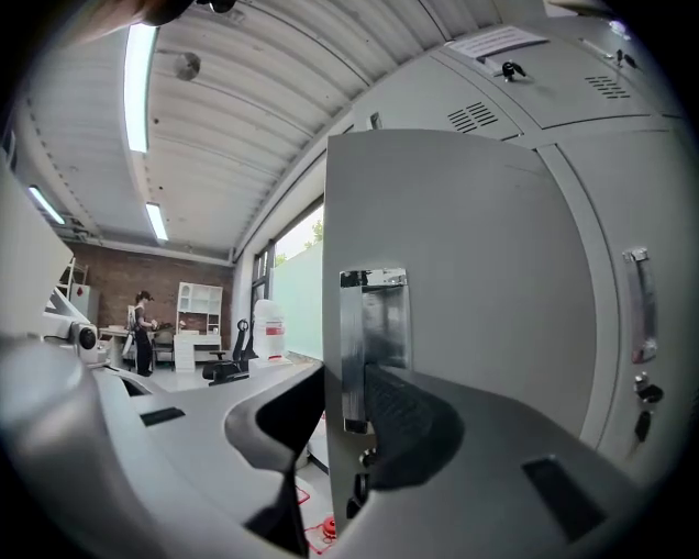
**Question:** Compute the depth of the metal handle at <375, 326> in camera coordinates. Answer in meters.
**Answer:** The camera is 0.10 metres from the metal handle at <375, 326>.

